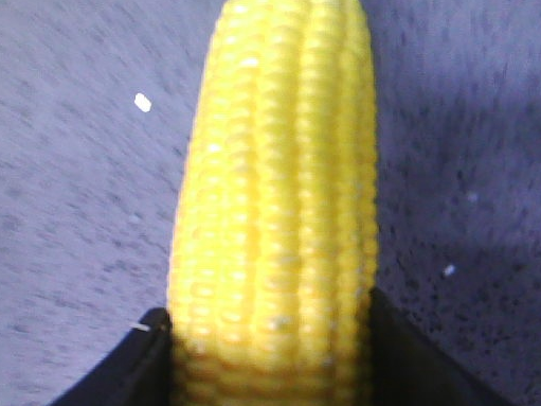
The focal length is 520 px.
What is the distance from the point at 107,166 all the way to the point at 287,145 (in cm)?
12.1

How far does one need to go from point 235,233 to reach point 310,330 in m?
0.023

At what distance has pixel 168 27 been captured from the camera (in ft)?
0.670

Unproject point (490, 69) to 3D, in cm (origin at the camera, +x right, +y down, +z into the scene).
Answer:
(7.4, -4.5, 17.7)

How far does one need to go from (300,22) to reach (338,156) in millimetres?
29

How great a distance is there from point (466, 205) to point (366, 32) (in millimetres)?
78

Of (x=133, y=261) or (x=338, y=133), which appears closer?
(x=338, y=133)

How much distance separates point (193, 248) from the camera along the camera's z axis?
0.102 m

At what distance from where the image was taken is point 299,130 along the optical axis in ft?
0.329

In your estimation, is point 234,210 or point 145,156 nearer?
point 234,210

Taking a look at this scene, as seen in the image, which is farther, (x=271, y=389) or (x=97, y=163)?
(x=97, y=163)

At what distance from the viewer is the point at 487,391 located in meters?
0.078

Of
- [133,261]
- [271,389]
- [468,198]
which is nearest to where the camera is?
[271,389]

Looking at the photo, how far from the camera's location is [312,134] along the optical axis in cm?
10.0

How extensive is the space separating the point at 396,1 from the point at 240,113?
112mm

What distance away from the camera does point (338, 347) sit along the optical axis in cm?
9.7

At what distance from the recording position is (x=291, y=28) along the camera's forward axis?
0.107 meters

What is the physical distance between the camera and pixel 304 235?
0.096 meters

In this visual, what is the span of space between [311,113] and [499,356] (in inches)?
4.27

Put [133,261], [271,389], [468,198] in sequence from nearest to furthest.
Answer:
[271,389] < [468,198] < [133,261]

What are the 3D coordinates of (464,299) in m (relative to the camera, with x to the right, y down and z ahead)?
(0.061, 0.030, 0.167)

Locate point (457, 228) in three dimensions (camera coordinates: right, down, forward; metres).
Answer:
(0.061, 0.008, 0.171)

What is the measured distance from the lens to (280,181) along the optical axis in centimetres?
9.7
